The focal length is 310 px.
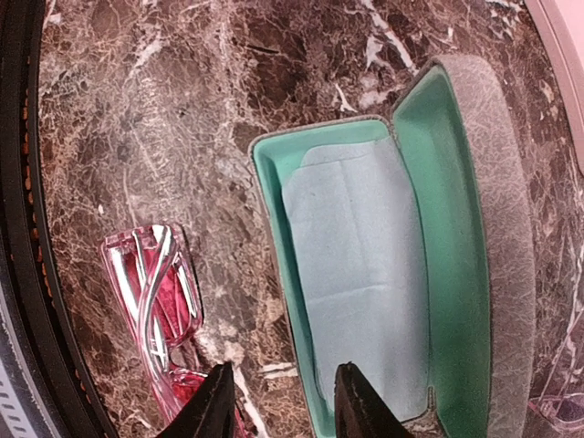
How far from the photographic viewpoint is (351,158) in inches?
5.71

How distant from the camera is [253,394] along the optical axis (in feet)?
0.502

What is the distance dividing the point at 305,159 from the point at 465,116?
3.42 inches

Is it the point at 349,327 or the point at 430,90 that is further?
the point at 349,327

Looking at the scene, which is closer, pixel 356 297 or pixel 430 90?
pixel 430 90

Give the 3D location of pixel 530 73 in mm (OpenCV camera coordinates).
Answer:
(164, -97, 147)

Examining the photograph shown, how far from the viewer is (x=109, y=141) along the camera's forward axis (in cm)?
14.8

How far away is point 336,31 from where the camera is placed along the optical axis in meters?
0.146

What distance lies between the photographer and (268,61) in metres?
0.147

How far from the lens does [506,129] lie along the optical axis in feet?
0.211

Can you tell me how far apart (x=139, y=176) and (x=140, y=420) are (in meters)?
0.148

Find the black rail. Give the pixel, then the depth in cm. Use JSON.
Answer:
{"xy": [18, 228], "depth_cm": 14.9}

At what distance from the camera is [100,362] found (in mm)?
152

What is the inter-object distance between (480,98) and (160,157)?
140 mm

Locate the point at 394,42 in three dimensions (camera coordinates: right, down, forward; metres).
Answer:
(0.061, -0.098, 0.147)

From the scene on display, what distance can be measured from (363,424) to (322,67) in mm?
153

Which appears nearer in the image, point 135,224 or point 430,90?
point 430,90

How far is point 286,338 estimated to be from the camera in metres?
0.152
